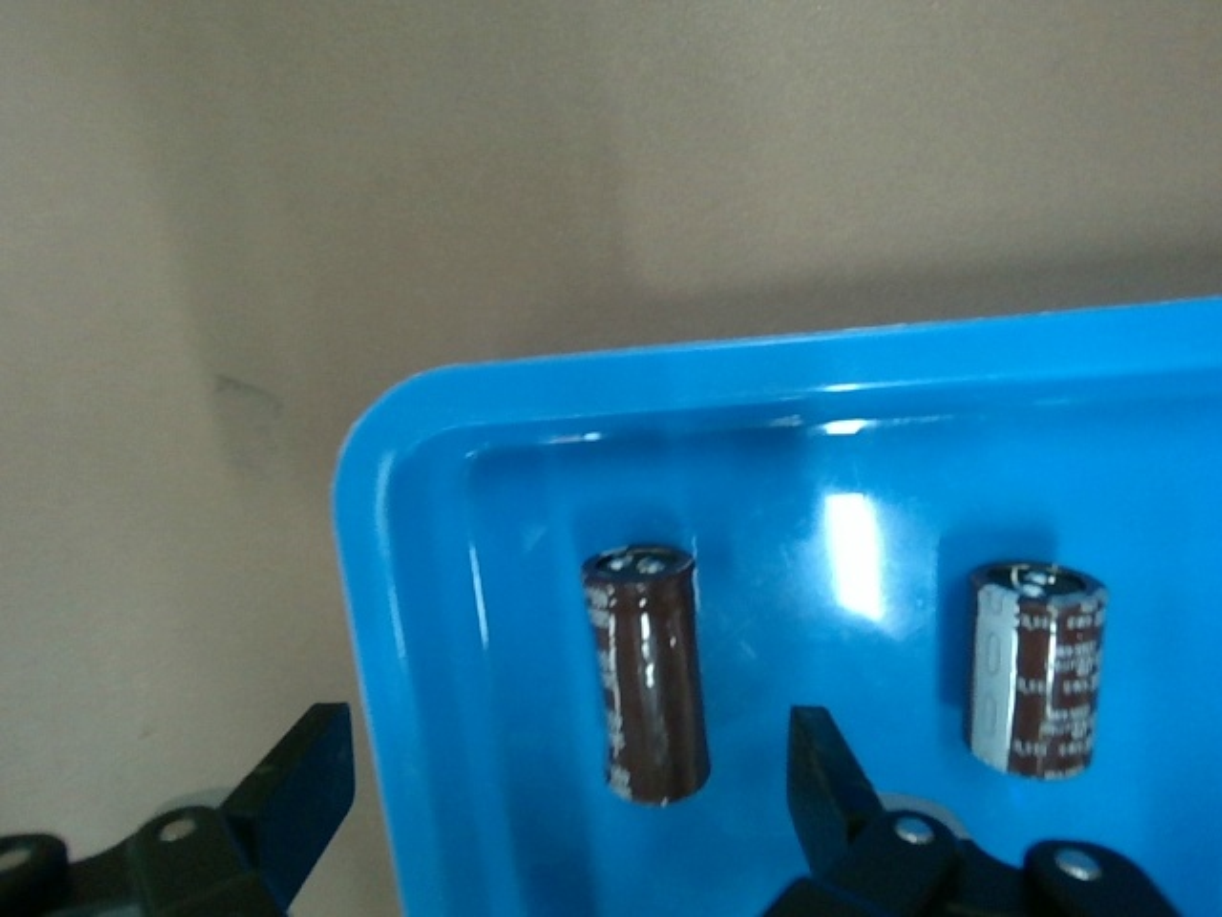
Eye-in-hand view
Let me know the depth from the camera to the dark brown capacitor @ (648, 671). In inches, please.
7.1 in

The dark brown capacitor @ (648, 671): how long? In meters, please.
0.067 m

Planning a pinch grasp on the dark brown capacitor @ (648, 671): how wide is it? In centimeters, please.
2.4 cm

